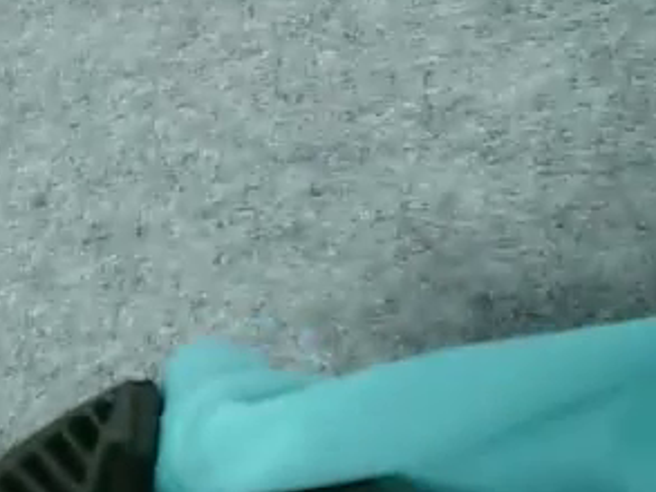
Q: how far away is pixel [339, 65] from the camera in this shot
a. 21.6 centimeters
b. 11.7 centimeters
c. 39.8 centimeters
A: a.
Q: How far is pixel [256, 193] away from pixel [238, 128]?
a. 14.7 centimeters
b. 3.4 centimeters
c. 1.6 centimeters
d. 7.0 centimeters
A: c.
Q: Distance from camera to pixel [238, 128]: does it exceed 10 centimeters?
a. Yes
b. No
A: a.
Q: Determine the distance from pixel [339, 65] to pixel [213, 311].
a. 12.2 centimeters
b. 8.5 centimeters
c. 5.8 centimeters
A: c.
